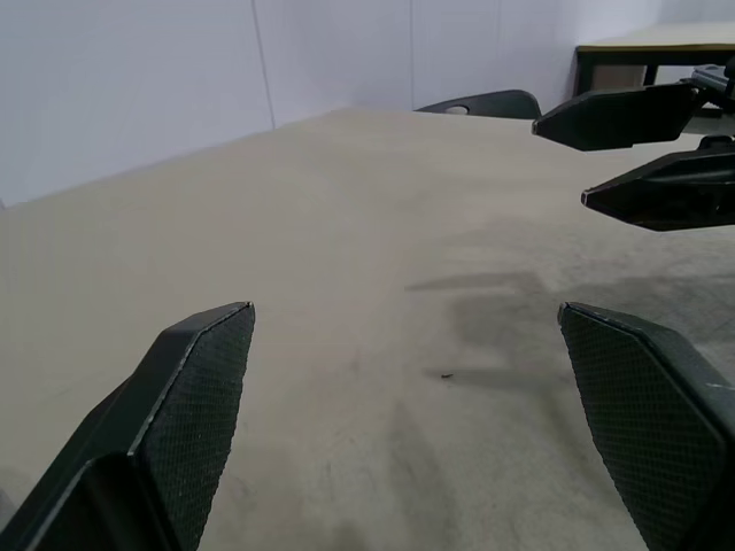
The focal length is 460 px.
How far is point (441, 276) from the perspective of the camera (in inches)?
11.67

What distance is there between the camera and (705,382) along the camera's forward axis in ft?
0.21

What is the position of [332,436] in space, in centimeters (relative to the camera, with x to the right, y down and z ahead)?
(-1.6, 7.0, 19.3)

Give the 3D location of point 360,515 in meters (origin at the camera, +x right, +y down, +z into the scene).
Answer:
(-0.004, 0.087, 0.161)

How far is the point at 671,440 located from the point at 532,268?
239 millimetres

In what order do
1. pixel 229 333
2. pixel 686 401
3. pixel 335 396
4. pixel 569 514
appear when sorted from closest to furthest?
pixel 686 401 → pixel 229 333 → pixel 569 514 → pixel 335 396

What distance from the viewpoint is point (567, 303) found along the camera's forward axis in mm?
103

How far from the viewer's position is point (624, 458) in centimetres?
7.8

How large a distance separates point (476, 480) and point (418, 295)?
0.421 ft

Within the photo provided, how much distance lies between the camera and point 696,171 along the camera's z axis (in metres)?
0.17

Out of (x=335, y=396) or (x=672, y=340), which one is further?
(x=335, y=396)

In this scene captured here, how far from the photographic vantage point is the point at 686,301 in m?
0.25

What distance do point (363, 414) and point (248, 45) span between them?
68.9 centimetres

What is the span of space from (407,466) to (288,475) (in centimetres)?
4.7

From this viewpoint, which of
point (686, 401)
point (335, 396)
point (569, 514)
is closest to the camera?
point (686, 401)

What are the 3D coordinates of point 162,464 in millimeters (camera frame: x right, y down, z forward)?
(-29, 26, 61)

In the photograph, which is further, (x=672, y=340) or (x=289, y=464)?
(x=289, y=464)

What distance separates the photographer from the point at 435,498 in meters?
0.16

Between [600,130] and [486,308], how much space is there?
10.9 cm

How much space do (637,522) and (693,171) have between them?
14.2 cm

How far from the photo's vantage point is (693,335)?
0.23 m

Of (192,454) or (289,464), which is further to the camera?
(289,464)

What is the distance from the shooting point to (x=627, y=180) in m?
0.17
